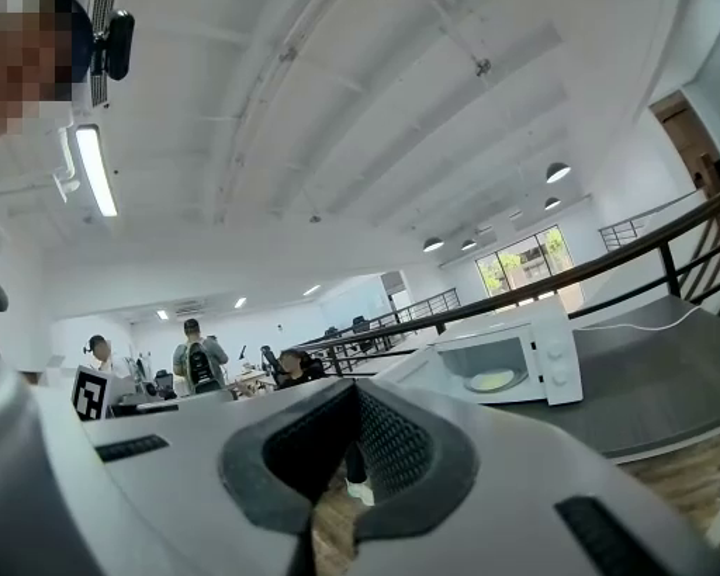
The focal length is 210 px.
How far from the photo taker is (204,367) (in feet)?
6.831

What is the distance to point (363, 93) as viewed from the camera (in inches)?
87.98

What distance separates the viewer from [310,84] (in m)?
1.928

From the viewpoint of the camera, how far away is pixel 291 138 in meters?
2.671

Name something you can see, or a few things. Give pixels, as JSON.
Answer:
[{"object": "microwave", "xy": [513, 358]}, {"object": "plate", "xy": [488, 381]}]

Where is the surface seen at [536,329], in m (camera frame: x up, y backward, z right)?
(-0.119, -0.483, 0.484)

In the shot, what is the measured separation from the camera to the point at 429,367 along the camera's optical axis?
2.359 ft

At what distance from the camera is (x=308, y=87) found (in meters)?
1.955

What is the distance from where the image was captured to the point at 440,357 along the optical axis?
757mm

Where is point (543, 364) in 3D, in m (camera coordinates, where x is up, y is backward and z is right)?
(-0.220, -0.472, 0.512)

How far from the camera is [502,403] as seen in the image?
58.7 centimetres
